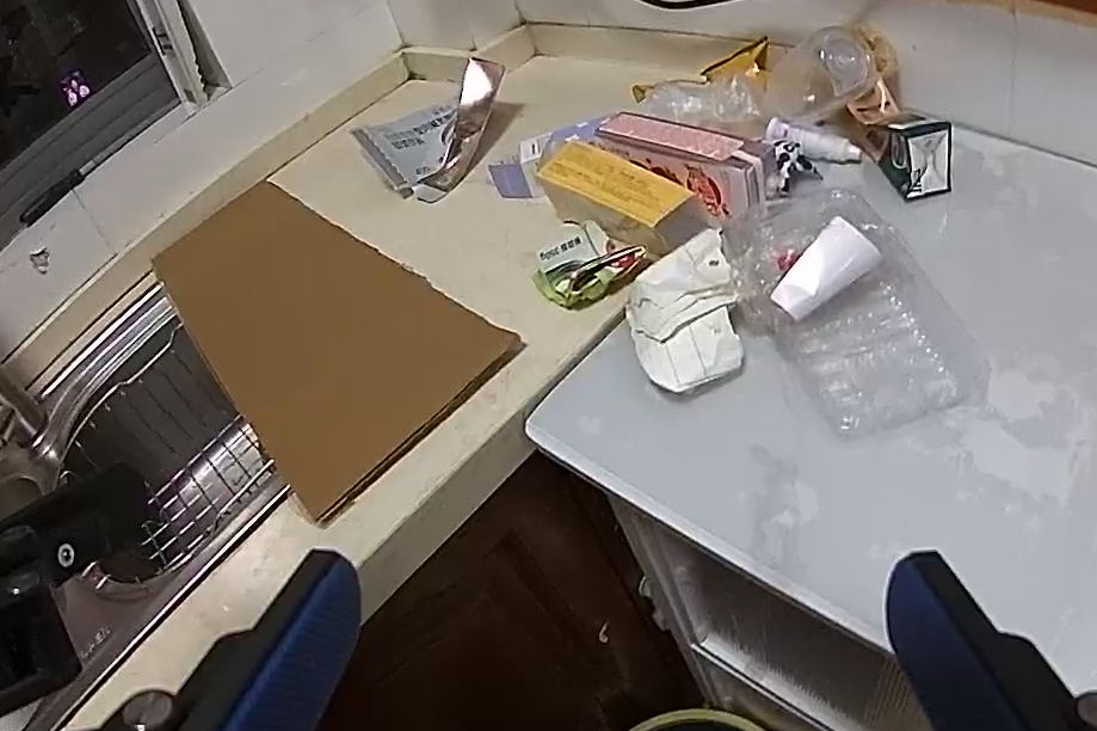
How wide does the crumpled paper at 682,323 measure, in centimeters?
Something like 5.5 centimeters.
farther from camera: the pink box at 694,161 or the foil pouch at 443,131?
The foil pouch is further away.
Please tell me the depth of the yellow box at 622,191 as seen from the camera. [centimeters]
Its depth is about 44.0 centimeters.
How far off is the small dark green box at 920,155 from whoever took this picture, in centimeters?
That's 42.9 centimeters.
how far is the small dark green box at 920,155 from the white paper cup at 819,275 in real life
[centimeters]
14.0 centimeters
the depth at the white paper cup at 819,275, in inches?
Its depth is about 14.3 inches.
